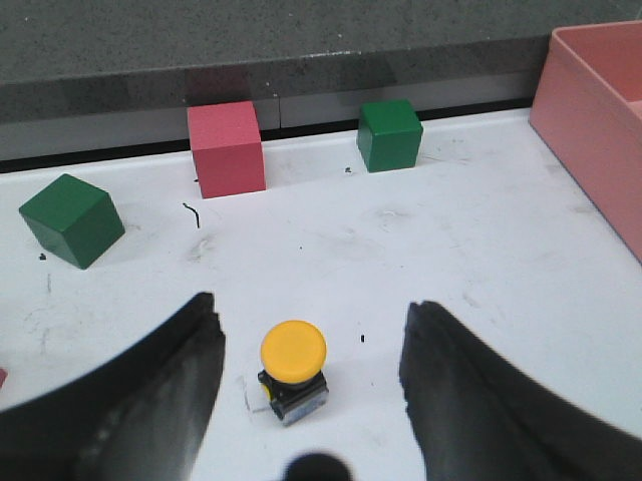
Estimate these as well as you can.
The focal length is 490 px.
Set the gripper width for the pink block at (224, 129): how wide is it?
About 5.7 centimeters

